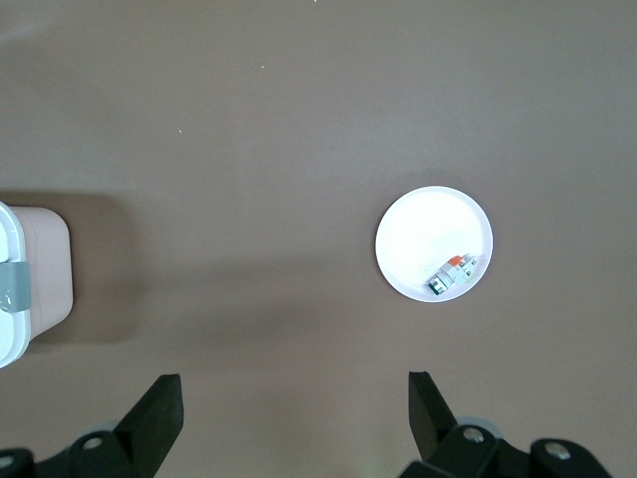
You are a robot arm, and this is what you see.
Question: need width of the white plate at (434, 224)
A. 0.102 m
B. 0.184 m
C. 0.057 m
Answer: B

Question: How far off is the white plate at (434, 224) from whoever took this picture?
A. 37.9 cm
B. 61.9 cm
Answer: B

